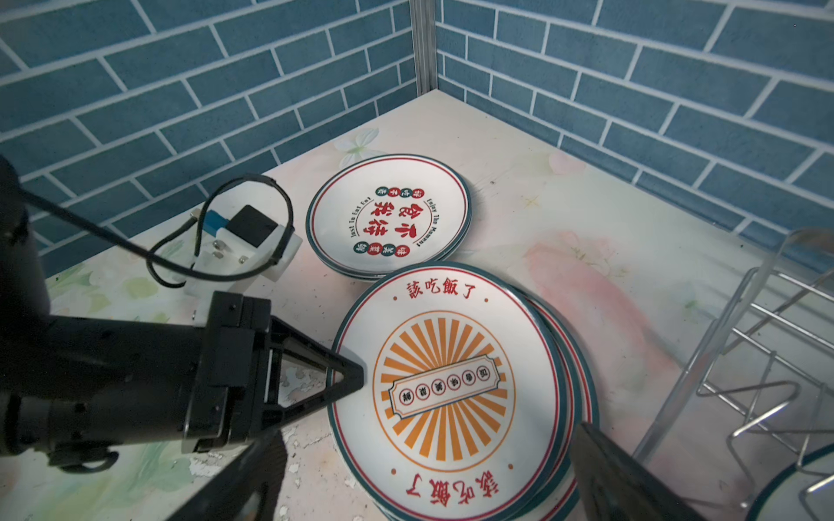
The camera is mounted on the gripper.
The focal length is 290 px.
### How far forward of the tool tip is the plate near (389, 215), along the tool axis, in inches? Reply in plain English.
Projected onto the approach axis, the distance from the fingertips to the plate near (389, 215) comes to 12.1 inches.

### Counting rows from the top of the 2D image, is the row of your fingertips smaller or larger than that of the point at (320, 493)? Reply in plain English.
The row number is smaller for the fingertips.

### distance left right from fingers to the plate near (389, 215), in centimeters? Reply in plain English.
The left/right displacement of the plate near (389, 215) relative to the tool tip is 4.0 centimeters left.

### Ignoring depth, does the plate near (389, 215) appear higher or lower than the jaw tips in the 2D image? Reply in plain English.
The plate near (389, 215) is higher in the 2D image.

